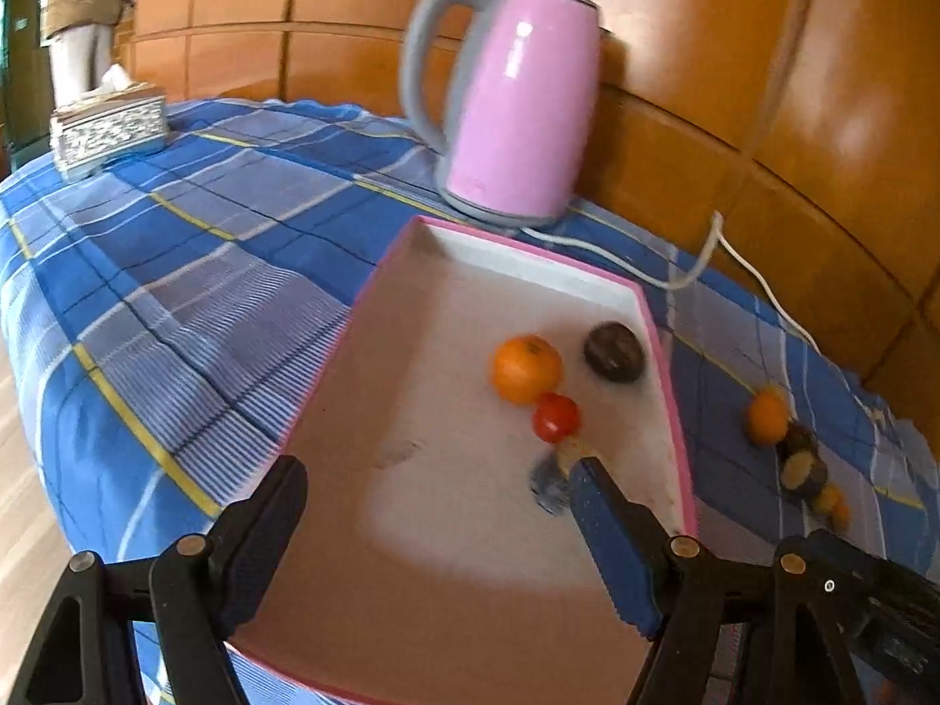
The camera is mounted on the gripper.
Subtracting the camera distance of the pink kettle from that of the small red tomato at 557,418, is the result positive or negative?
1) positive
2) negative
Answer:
2) negative
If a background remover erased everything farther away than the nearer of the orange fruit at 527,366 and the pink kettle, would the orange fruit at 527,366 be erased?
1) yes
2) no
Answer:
2) no
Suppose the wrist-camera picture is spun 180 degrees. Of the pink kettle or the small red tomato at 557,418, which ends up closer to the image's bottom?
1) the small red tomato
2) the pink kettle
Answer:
2) the pink kettle
